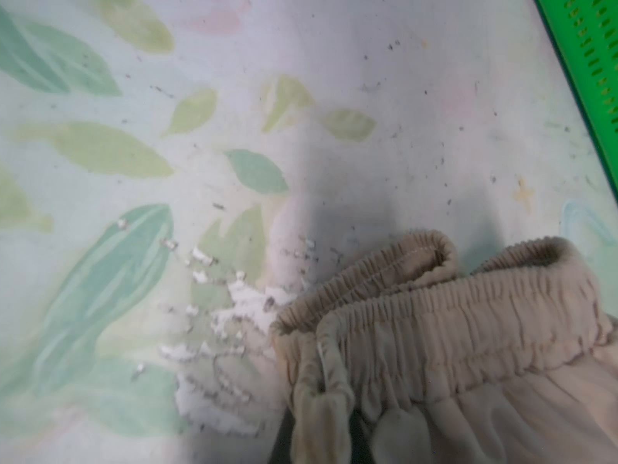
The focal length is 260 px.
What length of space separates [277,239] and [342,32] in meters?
0.108

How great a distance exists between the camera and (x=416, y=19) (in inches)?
6.26

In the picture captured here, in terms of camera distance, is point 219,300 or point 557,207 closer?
point 219,300

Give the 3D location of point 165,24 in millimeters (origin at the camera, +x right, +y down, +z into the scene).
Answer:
(-57, -77, 108)

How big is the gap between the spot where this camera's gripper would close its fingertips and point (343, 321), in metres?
0.026

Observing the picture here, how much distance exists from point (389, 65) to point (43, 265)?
0.172m

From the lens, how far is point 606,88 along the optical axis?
191 mm

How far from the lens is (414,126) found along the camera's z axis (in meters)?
0.147

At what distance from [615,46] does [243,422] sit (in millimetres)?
315

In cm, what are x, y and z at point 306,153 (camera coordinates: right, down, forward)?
(-0.1, -3.3, 12.2)

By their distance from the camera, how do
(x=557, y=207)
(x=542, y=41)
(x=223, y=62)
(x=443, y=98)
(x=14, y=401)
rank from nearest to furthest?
(x=14, y=401), (x=223, y=62), (x=443, y=98), (x=557, y=207), (x=542, y=41)

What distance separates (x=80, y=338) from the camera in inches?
3.35

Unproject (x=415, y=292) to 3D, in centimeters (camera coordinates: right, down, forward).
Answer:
(4.4, 2.4, 10.5)

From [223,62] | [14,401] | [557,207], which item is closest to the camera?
[14,401]

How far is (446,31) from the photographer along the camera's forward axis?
0.167 m

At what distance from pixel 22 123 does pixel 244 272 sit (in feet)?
0.276

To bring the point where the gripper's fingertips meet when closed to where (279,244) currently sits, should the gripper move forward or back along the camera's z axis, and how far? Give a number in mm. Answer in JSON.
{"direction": "forward", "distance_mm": 19}

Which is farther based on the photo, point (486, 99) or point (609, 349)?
point (486, 99)

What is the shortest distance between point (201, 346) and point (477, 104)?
0.665 ft

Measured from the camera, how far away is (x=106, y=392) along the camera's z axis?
8.5 cm

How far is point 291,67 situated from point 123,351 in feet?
0.417

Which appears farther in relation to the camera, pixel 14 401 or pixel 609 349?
pixel 609 349

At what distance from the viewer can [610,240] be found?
0.206 metres

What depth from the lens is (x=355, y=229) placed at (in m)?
0.125

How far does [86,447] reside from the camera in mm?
81

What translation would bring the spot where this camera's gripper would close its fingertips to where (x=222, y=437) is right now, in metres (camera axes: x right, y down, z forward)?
(-0.033, 0.016, 0.001)

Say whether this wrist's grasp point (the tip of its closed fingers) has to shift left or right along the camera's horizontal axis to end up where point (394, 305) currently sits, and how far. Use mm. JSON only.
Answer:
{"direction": "right", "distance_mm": 33}
